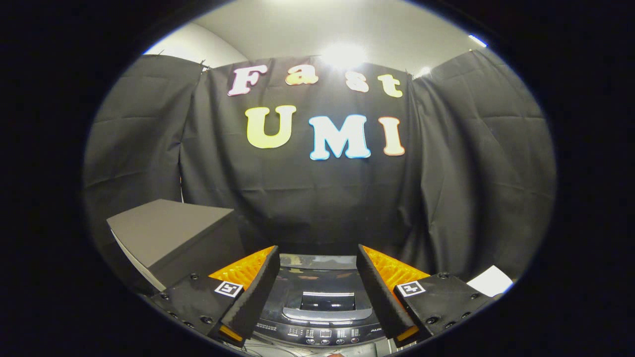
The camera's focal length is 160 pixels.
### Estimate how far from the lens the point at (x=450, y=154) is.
75.3cm

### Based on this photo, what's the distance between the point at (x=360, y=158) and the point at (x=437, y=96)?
84.7cm

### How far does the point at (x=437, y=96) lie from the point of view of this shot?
77.3cm

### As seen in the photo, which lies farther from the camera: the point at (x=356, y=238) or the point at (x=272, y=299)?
The point at (x=356, y=238)

